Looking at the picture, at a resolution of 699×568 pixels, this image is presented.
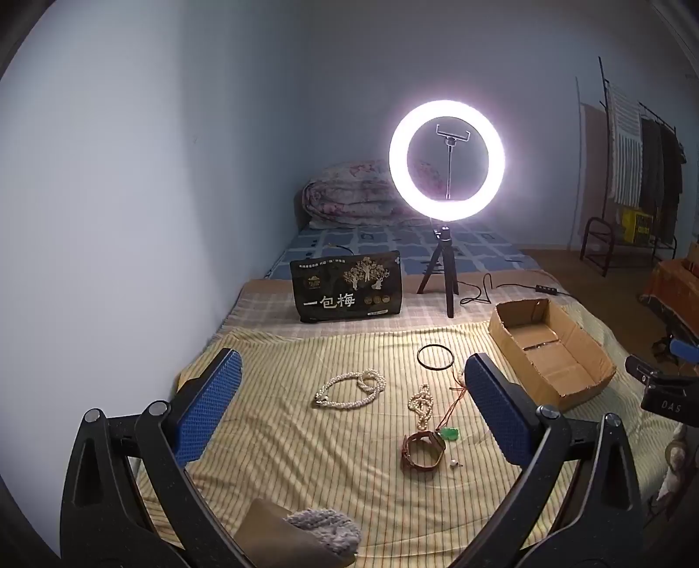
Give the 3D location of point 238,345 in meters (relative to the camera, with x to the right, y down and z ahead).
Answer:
(-0.235, 0.146, 0.518)

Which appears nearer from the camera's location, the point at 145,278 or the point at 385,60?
the point at 145,278

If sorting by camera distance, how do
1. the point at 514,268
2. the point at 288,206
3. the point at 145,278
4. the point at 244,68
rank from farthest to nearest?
the point at 288,206 → the point at 514,268 → the point at 244,68 → the point at 145,278

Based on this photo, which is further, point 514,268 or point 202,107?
point 514,268

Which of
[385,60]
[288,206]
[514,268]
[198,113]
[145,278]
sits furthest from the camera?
[385,60]

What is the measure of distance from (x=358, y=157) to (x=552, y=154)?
5.074 feet

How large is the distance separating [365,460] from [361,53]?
1.984 meters

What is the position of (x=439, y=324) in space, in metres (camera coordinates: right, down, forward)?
(0.196, 0.107, 0.561)

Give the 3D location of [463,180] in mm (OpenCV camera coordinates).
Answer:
(243, -205, 517)

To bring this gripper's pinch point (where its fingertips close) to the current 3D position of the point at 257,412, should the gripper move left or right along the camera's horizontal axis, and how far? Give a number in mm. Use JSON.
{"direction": "left", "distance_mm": 147}

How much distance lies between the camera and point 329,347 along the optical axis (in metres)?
0.513

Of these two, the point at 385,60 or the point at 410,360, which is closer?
the point at 410,360

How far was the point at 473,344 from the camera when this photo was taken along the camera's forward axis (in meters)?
0.486

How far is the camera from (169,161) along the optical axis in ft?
1.294

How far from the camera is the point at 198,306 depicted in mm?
512

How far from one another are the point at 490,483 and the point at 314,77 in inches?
78.80

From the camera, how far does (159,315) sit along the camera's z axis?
38.7cm

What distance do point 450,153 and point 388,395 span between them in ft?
1.566

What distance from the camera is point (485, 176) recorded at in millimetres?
505

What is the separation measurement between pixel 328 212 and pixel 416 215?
44.4cm

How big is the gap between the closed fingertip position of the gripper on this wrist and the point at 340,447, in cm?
27.4

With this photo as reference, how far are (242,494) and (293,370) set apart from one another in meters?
0.246

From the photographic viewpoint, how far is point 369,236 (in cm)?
120.1

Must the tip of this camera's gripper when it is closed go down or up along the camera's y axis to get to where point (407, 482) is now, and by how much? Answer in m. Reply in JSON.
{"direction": "down", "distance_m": 0.225}

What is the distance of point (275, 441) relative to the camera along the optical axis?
322mm

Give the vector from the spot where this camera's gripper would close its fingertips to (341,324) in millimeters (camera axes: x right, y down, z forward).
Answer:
(-18, 72, 459)

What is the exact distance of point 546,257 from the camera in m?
1.711
